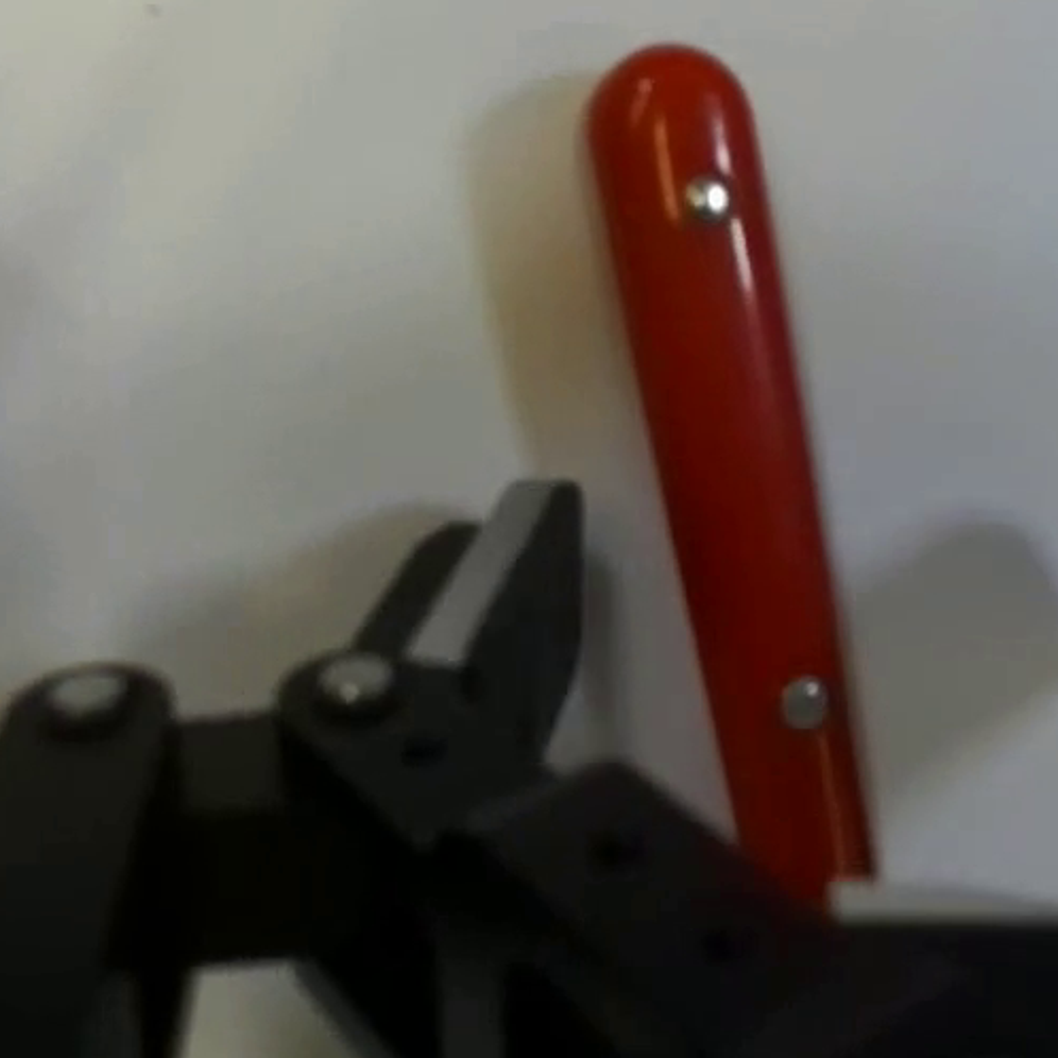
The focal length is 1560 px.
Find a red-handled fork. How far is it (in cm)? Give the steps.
Position in the image: (723, 457)
Edge pixels: (659, 491), (813, 461)
Span in pixels = √((813 − 659)² + (491 − 461)²) = 157 px
Real span ≈ 1.7 cm
Depth = focal length × real span ÷ span in pixels = 1560 × 1.7 ÷ 157 = 16.9 cm
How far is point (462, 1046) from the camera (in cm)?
10.5
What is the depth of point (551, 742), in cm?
11.3
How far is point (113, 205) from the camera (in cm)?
16.3
